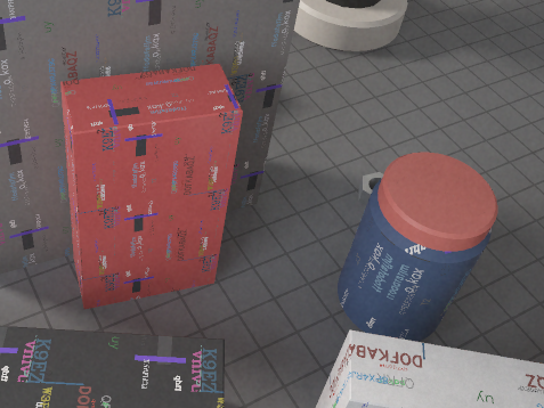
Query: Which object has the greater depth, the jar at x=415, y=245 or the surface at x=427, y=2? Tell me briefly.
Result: The surface at x=427, y=2 is further away.
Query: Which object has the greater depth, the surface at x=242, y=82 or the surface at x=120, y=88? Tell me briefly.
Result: The surface at x=242, y=82 is further away.
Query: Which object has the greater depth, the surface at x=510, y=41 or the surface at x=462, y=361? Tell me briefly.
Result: The surface at x=510, y=41 is further away.
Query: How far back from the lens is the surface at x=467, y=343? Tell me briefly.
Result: The depth is 488 millimeters.
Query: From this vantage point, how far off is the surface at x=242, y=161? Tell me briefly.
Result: Looks like 491 millimeters.
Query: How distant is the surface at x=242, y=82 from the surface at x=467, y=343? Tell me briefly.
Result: Roughly 228 millimeters in a straight line.
